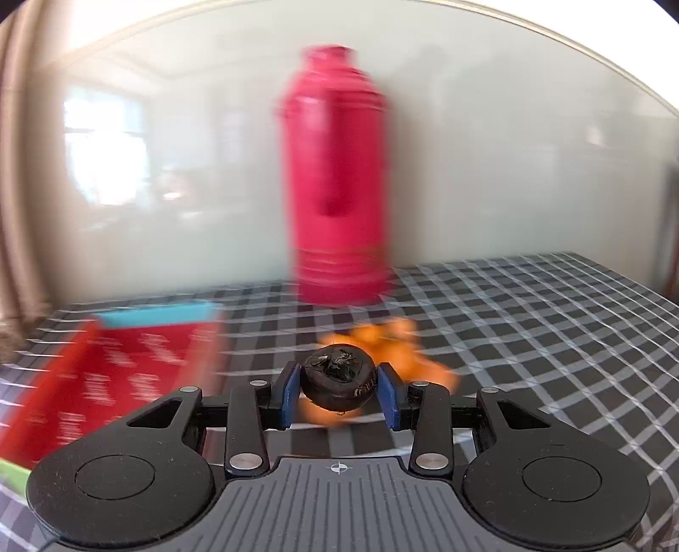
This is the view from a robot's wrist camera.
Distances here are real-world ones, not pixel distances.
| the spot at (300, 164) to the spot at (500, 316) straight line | 12.2 inches. |
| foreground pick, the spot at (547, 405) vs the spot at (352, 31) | The spot at (547, 405). |
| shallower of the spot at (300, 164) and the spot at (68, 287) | The spot at (300, 164). |
